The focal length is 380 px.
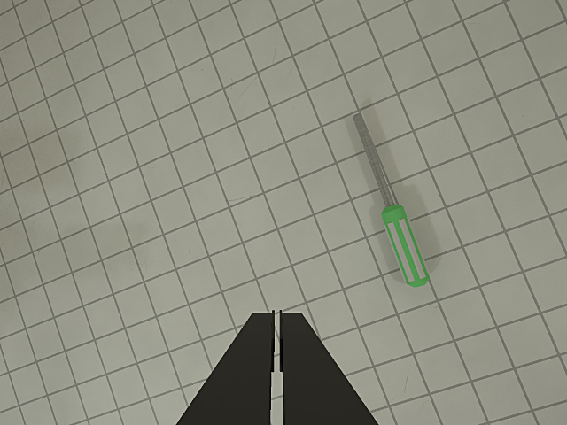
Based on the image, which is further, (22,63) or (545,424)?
(22,63)

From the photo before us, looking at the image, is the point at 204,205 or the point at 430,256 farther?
the point at 204,205

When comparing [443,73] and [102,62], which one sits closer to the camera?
[443,73]

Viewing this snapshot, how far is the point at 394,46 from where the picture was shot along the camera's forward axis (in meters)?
0.255

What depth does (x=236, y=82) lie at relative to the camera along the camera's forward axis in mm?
274

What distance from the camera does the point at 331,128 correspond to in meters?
0.261

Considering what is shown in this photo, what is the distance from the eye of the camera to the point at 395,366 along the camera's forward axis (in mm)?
252

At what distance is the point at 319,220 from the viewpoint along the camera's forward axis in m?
0.262

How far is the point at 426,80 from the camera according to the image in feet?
0.823

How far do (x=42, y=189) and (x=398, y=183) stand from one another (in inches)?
10.62

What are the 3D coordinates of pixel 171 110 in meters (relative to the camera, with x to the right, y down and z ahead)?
(-0.083, -0.076, 0.282)

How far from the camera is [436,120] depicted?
249mm

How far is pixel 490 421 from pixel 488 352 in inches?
1.68

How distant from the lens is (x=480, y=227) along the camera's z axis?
0.244m

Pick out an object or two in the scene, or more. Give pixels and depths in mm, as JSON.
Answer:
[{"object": "screwdriver", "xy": [395, 220], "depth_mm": 238}]

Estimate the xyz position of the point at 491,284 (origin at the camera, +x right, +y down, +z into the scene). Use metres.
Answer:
(0.132, 0.046, 0.242)

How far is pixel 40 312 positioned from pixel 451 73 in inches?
13.67

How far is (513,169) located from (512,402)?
14.6cm
